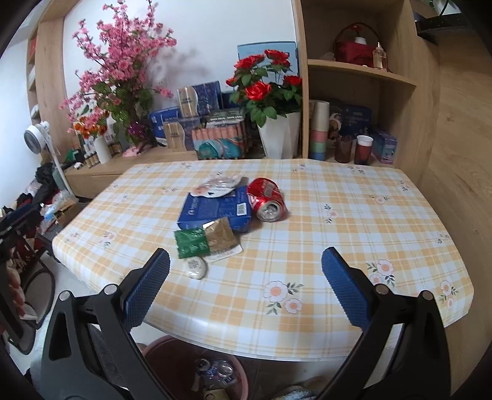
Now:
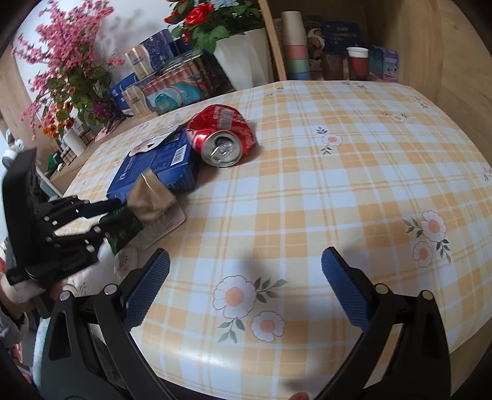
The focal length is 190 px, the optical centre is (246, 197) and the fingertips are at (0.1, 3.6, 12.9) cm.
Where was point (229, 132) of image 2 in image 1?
[276, 202]
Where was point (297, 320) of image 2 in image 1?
[308, 303]
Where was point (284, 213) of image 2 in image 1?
[302, 252]
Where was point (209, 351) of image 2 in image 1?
[260, 320]
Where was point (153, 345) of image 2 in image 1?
[220, 320]
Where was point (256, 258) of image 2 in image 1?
[287, 273]
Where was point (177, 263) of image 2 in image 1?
[239, 273]
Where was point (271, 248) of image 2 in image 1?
[295, 269]
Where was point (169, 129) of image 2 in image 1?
[224, 184]
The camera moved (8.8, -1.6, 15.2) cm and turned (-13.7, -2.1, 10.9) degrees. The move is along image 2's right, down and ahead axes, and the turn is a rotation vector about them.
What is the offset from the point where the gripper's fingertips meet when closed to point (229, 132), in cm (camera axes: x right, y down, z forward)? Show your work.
Same point in image 1: (276, 202)
Lens distortion: small
Corrected for the turn = (276, 202) rotated by (13.7, 2.1, -10.9) degrees = (280, 149)
Parallax in x = 280 - 229 = 51 px
Pixels from centre = 280 - 246 = 34 px
Depth = (focal length * move right - pixels from centre * move ahead) / parallax = (190 * 8.8 - 34 * 15.2) / 51 = (1672 - 516.8) / 51 = 1155.2 / 51 = 22.7 cm
Right of the camera ≈ -2.2 cm
Down from the camera ≈ -8.1 cm
From the fingertips = (right, down, depth) - fingertips = (-2.2, -8.1, 22.7) - (0.1, 3.6, 12.9) = (-2.3, -11.7, 9.8) cm
If I closed now, would that point be between the fingertips? no
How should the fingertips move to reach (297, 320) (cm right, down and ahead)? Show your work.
Same point in image 1: (308, 303)
Lens distortion: noticeable, but triangulation still works here
Corrected for the turn = (308, 303) rotated by (13.7, 2.1, -10.9) degrees = (323, 238)
Parallax in y = 238 - 320 = -82 px
Pixels from centre = 238 - 197 = 41 px
Depth = (focal length * move down - pixels from centre * move ahead) / parallax = (190 * (-1.6) - 41 * 15.2) / (-82) = (-304 - 623.2) / (-82) = -927.2 / (-82) = 11.3 cm
Right of the camera ≈ 3.7 cm
Down from the camera ≈ 9.0 cm
From the fingertips = (right, down, depth) - fingertips = (3.7, 9.0, 11.3) - (0.1, 3.6, 12.9) = (3.6, 5.4, -1.6) cm
If I closed now, would that point be between the fingertips? no
